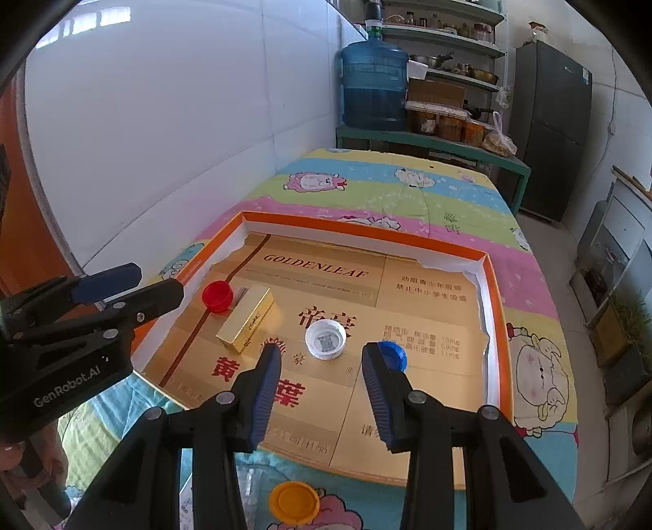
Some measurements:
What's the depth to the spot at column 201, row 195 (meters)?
Close to 0.325 meters.
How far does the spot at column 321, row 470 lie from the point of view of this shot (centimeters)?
12.8 centimeters or so.
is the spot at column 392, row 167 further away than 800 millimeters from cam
no
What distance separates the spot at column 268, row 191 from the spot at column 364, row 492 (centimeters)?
Straight line: 44.3 centimeters.
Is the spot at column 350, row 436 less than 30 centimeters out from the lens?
yes
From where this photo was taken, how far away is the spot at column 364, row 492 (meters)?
Somewhere near 0.116 meters.
